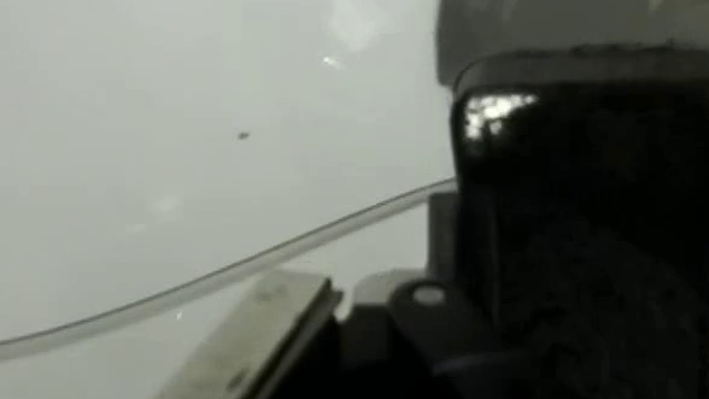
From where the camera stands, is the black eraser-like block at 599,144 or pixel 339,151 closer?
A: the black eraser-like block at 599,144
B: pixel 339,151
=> A: the black eraser-like block at 599,144
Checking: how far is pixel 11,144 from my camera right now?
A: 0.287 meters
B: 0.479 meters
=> A: 0.287 meters
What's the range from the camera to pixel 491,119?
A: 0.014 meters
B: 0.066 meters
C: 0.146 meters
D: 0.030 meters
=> C: 0.146 meters
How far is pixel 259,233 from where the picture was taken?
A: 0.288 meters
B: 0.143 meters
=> A: 0.288 meters
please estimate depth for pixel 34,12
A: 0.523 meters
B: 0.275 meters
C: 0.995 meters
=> B: 0.275 meters
